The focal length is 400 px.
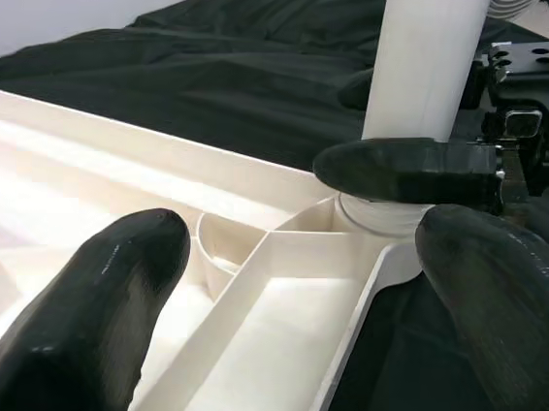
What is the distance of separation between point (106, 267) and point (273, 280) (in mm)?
144

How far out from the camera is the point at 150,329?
0.267 ft

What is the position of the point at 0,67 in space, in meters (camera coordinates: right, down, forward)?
(-0.317, -0.160, 0.446)

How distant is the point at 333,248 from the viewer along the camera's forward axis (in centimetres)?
19.6

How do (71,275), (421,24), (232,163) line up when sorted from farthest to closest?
(232,163)
(421,24)
(71,275)

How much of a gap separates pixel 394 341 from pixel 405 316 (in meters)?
0.02

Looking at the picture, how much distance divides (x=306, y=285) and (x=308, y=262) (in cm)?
1.2

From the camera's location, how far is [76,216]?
0.853 feet

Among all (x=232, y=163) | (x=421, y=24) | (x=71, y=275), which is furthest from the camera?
(x=232, y=163)

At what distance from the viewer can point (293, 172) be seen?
219 millimetres

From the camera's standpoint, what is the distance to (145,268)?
0.07 m

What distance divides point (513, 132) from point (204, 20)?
615 mm

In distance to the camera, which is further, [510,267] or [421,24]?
[421,24]

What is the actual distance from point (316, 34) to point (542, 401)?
0.60 m

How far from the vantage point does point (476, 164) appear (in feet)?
0.47

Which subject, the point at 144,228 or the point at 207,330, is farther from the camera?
the point at 207,330

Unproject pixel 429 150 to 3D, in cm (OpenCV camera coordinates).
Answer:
(5.7, -2.0, 14.7)

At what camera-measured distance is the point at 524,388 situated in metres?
0.07

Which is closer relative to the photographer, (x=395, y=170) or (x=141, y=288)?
(x=141, y=288)

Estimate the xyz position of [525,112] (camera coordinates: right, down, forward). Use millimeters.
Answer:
(95, -35, 149)

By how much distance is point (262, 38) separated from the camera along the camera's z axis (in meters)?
0.61

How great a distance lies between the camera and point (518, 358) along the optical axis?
0.221ft

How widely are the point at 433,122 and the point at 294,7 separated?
551 millimetres
